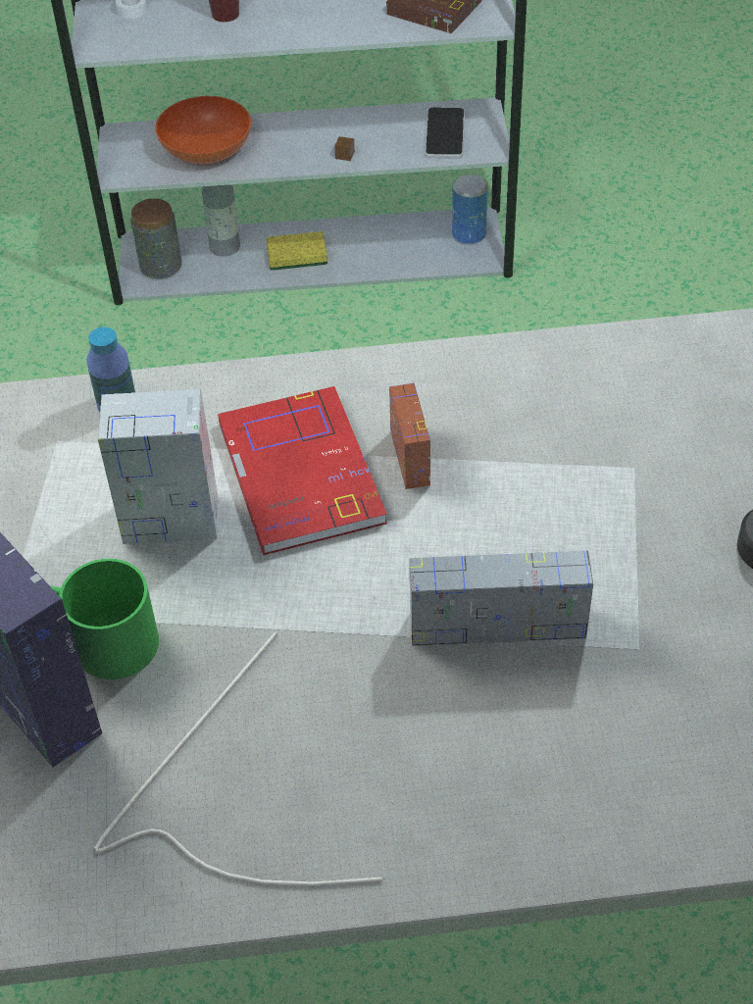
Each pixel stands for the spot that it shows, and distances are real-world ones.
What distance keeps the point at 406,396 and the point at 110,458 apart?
0.328 metres

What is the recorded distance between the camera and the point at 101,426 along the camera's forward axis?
1.516 m

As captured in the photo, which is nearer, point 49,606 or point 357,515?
point 49,606

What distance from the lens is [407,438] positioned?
1.617 metres

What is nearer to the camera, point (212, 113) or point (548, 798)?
point (548, 798)

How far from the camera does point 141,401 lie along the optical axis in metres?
1.536

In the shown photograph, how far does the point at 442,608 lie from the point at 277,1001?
812 mm

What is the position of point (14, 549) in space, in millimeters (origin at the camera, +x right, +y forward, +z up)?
(-315, 1352, -41)

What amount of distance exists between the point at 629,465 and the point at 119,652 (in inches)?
22.99

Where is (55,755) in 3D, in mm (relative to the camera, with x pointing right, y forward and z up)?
(-298, 1447, -235)

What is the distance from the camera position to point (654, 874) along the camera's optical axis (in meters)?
1.370

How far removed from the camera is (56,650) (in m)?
1.353

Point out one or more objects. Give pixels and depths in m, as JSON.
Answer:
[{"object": "box", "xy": [159, 466], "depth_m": 1.538}]

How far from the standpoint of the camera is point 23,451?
171.8 centimetres

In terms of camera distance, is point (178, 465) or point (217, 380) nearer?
point (178, 465)

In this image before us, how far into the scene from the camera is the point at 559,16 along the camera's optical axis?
3520 mm

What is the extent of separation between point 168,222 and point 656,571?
61.80 inches

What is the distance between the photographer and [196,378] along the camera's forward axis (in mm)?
1784
